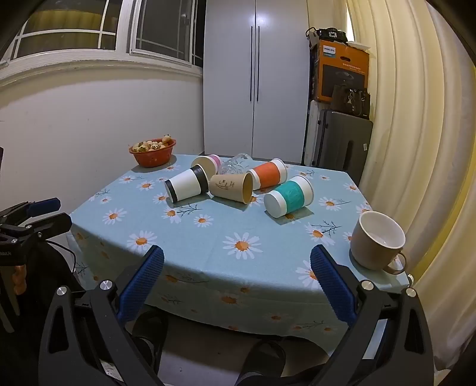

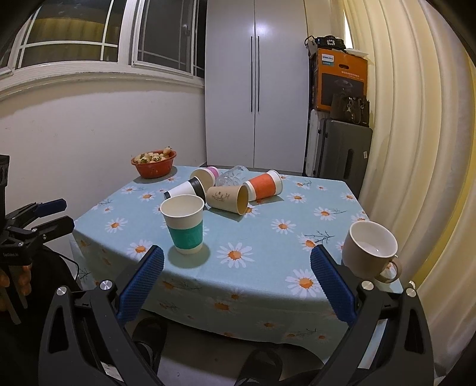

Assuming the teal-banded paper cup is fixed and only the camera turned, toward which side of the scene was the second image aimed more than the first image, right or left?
right

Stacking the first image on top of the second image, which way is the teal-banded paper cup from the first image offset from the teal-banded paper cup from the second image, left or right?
right

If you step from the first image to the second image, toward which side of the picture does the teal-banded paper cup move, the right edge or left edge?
left edge

